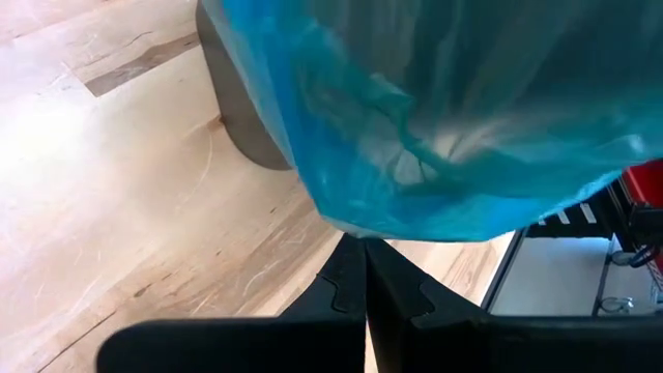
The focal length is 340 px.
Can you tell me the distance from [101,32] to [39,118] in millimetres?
64

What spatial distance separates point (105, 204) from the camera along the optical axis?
194 mm

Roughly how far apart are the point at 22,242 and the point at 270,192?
0.142 metres

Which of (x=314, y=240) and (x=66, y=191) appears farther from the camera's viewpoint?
(x=314, y=240)

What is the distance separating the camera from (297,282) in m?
0.256

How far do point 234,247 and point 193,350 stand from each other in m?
0.207

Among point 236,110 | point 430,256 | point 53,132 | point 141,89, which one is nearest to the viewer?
point 53,132

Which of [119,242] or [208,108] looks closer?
[119,242]

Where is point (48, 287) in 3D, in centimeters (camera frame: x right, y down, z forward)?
(-15.1, 5.2, 17.5)

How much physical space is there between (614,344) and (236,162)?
0.759 ft

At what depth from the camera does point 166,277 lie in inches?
8.15

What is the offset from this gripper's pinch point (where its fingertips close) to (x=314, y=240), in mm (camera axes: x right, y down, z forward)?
(-26, 22, 160)

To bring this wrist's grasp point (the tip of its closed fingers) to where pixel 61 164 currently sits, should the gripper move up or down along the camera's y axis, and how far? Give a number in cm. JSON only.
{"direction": "up", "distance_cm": 3.3}

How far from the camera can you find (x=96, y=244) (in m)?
0.189

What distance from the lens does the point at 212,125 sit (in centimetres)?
23.5

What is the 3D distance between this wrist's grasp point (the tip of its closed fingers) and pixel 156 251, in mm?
155

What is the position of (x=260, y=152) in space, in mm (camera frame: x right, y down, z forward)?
(-55, -28, 253)

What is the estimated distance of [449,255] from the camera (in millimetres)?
360

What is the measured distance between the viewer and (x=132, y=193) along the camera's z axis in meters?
0.202

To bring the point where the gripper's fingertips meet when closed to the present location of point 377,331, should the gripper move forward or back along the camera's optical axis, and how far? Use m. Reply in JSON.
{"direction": "back", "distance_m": 0.029}

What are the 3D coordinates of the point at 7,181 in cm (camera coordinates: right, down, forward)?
(-16.9, -0.4, 17.2)

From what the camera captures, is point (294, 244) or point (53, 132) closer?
point (53, 132)

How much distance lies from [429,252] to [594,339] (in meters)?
0.319

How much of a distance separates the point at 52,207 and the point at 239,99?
132 millimetres

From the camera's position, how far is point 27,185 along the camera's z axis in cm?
17.6

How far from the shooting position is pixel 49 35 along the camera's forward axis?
0.189 meters

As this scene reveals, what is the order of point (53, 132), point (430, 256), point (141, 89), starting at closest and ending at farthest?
point (53, 132) < point (141, 89) < point (430, 256)
